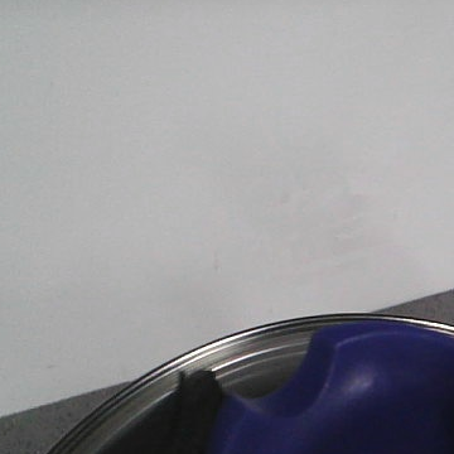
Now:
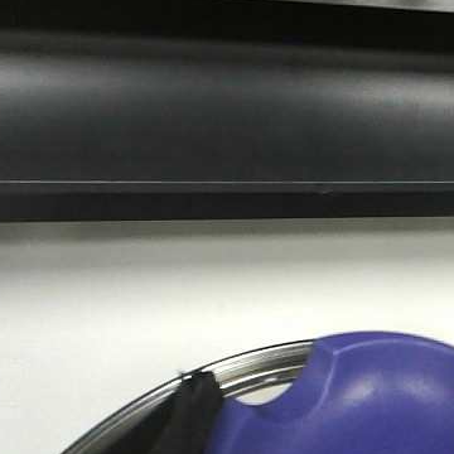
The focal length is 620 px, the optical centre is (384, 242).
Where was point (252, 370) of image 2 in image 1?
moved
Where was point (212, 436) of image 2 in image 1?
on the gripper
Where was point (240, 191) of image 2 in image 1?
out of view
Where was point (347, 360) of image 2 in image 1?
moved
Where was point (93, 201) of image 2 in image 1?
out of view
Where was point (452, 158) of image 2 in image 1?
out of view
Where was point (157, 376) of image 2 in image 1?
out of view
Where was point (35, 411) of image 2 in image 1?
out of view
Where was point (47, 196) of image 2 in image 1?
out of view
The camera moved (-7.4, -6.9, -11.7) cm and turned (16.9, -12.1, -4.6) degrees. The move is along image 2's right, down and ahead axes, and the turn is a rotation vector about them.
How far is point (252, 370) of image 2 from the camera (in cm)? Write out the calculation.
Same point in image 1: it moved, so can't triangulate
Estimated depth ≈ 17.3 cm
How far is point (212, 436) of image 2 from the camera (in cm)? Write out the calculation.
Same point in image 1: it moves with the camera, so can't triangulate
Estimated depth ≈ 10.3 cm
